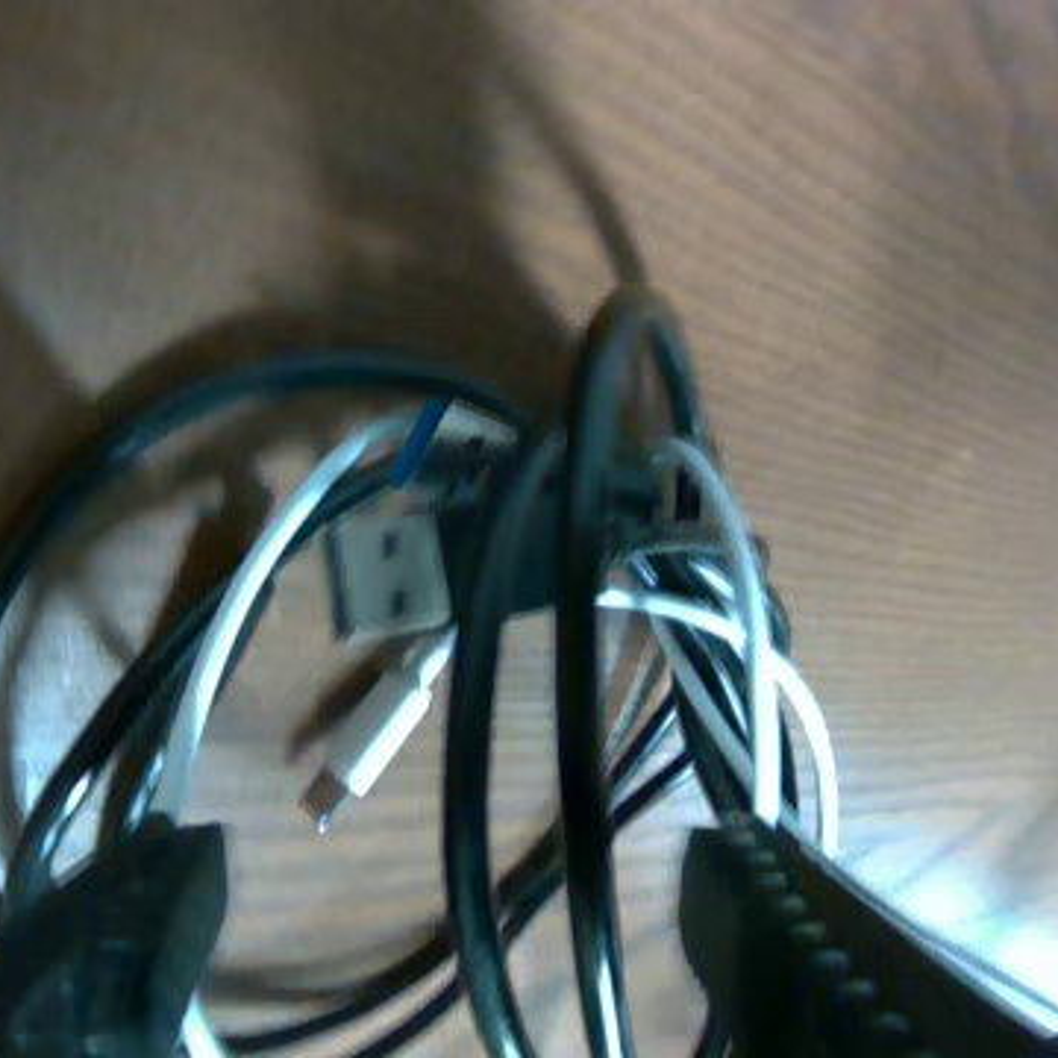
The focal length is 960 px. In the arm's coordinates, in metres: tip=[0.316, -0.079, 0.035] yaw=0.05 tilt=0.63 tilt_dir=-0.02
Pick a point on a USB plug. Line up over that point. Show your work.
USB plug: pixel (386, 568)
Where the gripper would land: (244, 646)
Offset right in the image ≈ 0.019 m
Offset up in the image ≈ 0.009 m
Image right, in the arm's axes = (cos(yaw), sin(yaw)) = (cos(0.05), sin(0.05)) = (0.999, 0.050)
Image up, in the arm's axes = (-sin(yaw), cos(yaw)) = (-0.050, 0.999)
Move = offset right × image right + offset up × image up = 0.019 × (0.999, 0.050) + 0.009 × (-0.050, 0.999) = (0.019, 0.010) m
New position = tip + move = (0.316, -0.079) + (0.019, 0.010) = (0.335, -0.069) m
Distance to move = √(0.019² + 0.010²) = 0.021 m
Lined up before the move (within 0.02 m)? 0.021 ≥ 0.02, so no
